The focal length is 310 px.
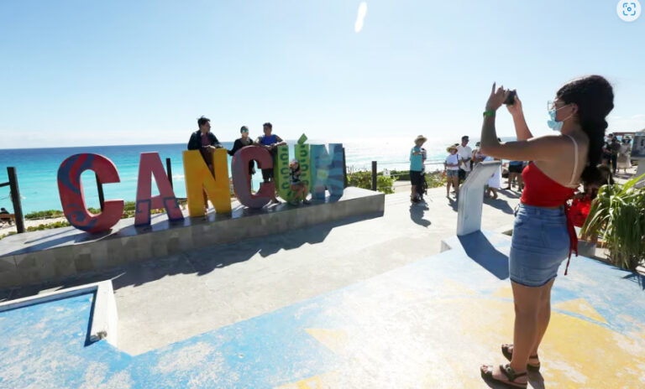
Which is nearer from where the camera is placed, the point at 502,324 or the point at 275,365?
the point at 275,365

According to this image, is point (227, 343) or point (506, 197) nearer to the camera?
point (227, 343)

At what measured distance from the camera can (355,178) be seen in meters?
15.5

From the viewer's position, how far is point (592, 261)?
4.47 meters

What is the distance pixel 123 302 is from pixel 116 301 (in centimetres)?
11

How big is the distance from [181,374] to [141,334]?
1426mm

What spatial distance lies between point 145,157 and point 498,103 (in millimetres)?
5843

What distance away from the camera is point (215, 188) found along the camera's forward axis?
6.71 m

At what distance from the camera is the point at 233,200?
895 centimetres

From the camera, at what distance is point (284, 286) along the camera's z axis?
14.9ft

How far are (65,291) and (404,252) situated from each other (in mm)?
5046

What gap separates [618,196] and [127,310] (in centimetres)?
702

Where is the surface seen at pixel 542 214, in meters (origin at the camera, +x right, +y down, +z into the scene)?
(1.39, 0.12, 1.98)

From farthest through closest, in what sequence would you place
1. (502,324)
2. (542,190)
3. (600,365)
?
(502,324) > (600,365) > (542,190)

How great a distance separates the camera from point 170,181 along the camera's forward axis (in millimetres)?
6504

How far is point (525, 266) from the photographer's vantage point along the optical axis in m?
2.04

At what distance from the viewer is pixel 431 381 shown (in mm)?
2344

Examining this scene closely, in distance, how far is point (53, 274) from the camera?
16.4ft

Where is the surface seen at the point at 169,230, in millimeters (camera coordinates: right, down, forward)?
(-2860, 682, 5840)

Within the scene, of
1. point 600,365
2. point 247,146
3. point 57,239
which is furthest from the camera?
point 247,146

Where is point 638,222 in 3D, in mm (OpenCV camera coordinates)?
(4251, 378, 4207)

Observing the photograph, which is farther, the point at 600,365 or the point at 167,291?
the point at 167,291

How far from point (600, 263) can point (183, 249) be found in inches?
267
